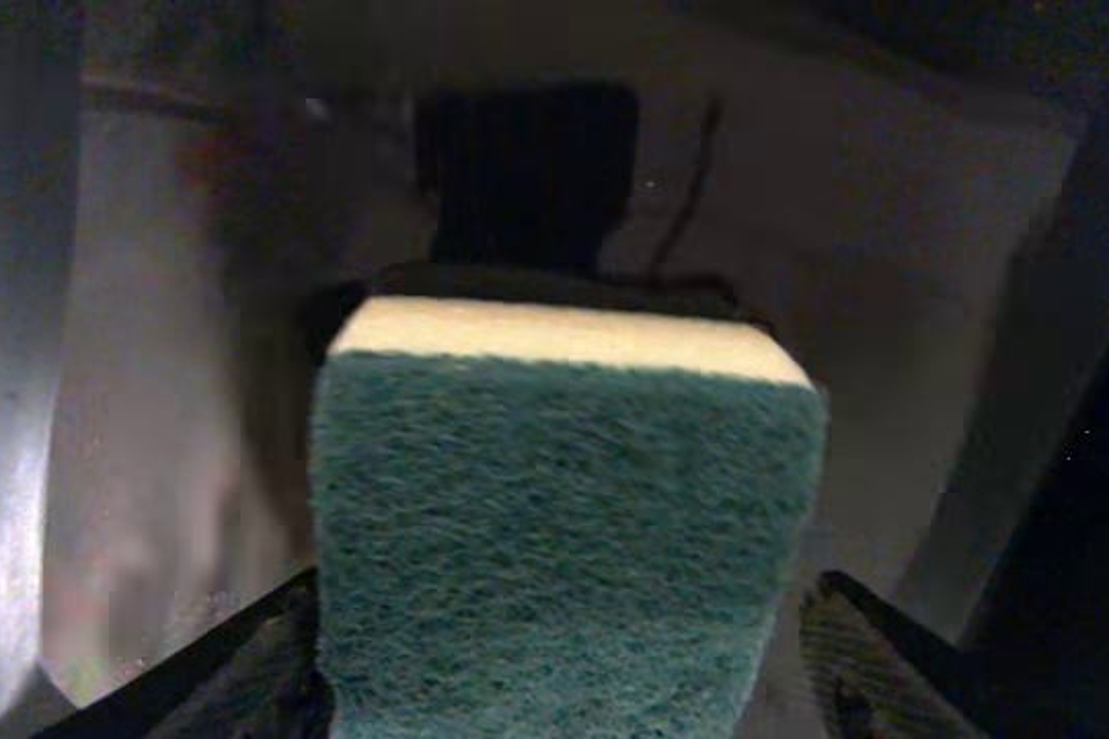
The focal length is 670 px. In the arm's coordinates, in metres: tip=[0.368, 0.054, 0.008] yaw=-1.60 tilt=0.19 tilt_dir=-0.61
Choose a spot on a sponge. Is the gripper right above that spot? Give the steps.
Sponge: pixel (569, 473)
Going straight down, the gripper lands at: (567, 606)
Offset right in the image ≈ -0.002 m
Offset up in the image ≈ 0.026 m
Image right, in the arm's axes = (cos(yaw), sin(yaw)) = (cos(-1.60), sin(-1.60)) = (-0.029, -1.000)
Image up, in the arm's axes = (-sin(yaw), cos(yaw)) = (1.000, -0.029)
Move = offset right × image right + offset up × image up = -0.002 × (-0.029, -1.000) + 0.026 × (1.000, -0.029) = (0.026, 0.001) m
New position = tip + move = (0.368, 0.054) + (0.026, 0.001) = (0.394, 0.055) m
Length of the move = √(0.026² + 0.001²) = 0.026 m
Lined up (within 0.02 m)? 0.026 ≥ 0.02, so no
